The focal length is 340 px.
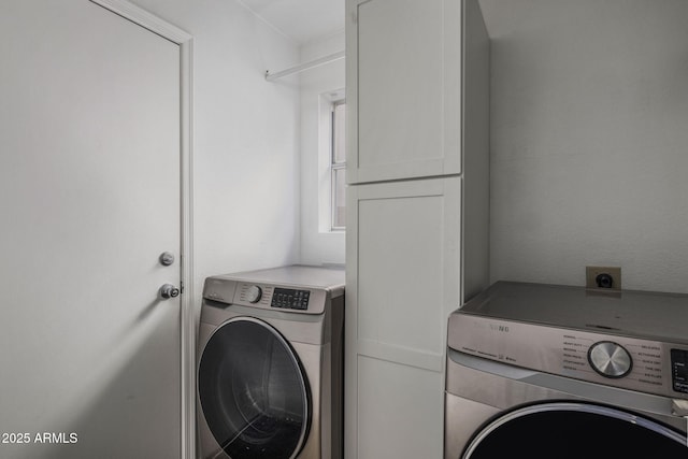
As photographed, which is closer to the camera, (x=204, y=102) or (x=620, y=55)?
(x=620, y=55)

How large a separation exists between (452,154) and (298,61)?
168 centimetres

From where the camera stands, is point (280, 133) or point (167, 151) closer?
point (167, 151)

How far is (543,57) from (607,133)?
42cm

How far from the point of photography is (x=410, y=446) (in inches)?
45.9

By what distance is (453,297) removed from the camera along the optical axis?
110 cm

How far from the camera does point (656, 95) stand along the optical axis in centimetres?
124

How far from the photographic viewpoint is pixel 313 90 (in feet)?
7.51

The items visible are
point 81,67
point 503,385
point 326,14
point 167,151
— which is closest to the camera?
point 503,385

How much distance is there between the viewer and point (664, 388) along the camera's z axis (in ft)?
2.08

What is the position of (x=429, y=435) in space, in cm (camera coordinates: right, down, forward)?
(28, 69, 113)

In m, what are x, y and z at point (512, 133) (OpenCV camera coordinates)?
(0.74, -0.42, 1.50)

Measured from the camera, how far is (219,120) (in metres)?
1.80

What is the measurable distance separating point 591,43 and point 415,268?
1150 millimetres

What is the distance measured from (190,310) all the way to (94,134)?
0.87 meters

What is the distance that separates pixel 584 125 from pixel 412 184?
0.78 meters

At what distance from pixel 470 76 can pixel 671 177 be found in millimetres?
812

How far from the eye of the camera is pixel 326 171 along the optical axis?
92.0 inches

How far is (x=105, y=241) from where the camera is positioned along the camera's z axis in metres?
1.36

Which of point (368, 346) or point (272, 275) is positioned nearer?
point (368, 346)

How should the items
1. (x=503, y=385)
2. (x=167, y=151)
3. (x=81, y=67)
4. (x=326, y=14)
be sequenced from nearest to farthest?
(x=503, y=385) → (x=81, y=67) → (x=167, y=151) → (x=326, y=14)

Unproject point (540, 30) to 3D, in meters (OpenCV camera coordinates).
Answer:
(0.83, -0.85, 1.44)

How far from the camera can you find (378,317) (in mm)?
1258
